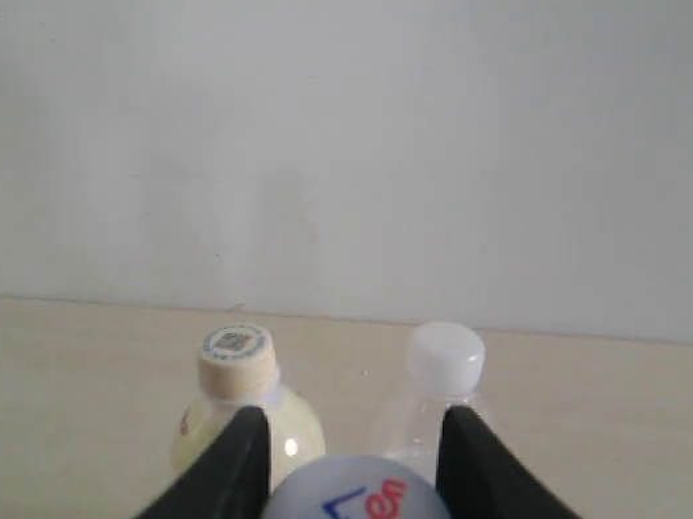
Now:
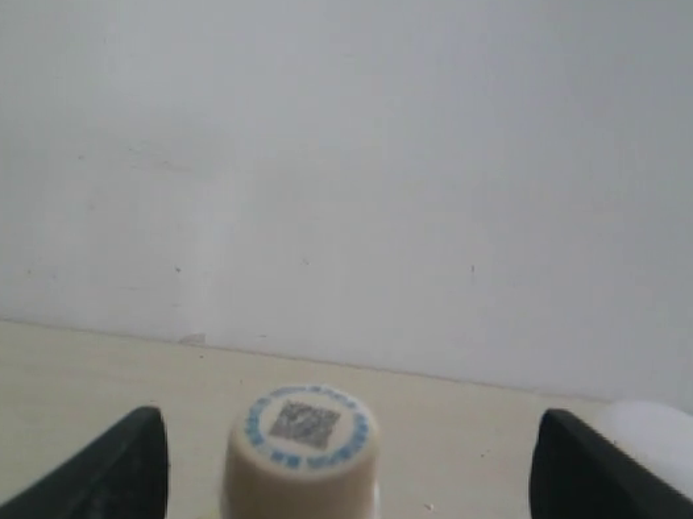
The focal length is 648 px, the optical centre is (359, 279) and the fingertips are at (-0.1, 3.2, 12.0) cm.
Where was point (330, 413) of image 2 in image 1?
[246, 336]
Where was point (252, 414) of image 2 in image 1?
[207, 338]
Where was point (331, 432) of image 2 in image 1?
[244, 344]
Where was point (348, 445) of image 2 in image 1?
[251, 350]
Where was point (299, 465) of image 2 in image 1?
[226, 359]
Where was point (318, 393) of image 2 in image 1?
[243, 326]
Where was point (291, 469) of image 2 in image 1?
[222, 360]
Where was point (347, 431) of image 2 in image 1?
[252, 343]
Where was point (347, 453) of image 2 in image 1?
[249, 353]
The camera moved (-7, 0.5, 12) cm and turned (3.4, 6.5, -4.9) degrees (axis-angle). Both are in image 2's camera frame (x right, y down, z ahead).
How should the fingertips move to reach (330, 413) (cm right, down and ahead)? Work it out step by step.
In image 1: (246, 336)
Lens distortion: small
Without the rotation = (246, 336) rotated by (-3.4, -6.5, 4.9) degrees = (161, 364)
Parallax in x = 161 - 330 = -169 px
Pixels from centre = 161 - 359 = -198 px
Depth = (focal length × move right - pixels from centre × move ahead) / parallax = (648 × (-7) - (-198) × 12) / (-169) = (-4536 - (-2376)) / (-169) = -2160 / (-169) = 12.8 cm
Right of the camera = (x - centre x) × depth / focal length = (330 - 359) × 12.8 / 648 = -0.6 cm
Down from the camera = (y - centre y) × depth / focal length = (413 - 279) × 12.8 / 648 = 2.6 cm
Offset = (right, down, depth) - fingertips = (-0.6, 2.6, 12.8) - (-0.1, 3.2, 12.0) = (-0.5, -0.6, 0.8) cm
Between the fingers? maybe
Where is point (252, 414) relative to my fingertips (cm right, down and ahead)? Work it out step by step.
In image 1: (207, 338)
Lens distortion: small
Without the rotation = (207, 338) rotated by (-3.4, -6.5, 4.9) degrees = (119, 363)
Parallax in x = 119 - 252 = -133 px
Pixels from centre = 119 - 359 = -240 px
Depth = (focal length × move right - pixels from centre × move ahead) / parallax = (648 × (-7) - (-240) × 12) / (-133) = (-4536 - (-2880)) / (-133) = -1656 / (-133) = 12.5 cm
Right of the camera = (x - centre x) × depth / focal length = (252 - 359) × 12.5 / 648 = -2.1 cm
Down from the camera = (y - centre y) × depth / focal length = (414 - 279) × 12.5 / 648 = 2.6 cm
Offset = (right, down, depth) - fingertips = (-2.1, 2.6, 12.5) - (-0.1, 3.2, 12.0) = (-2.0, -0.6, 0.5) cm
Between the fingers? maybe
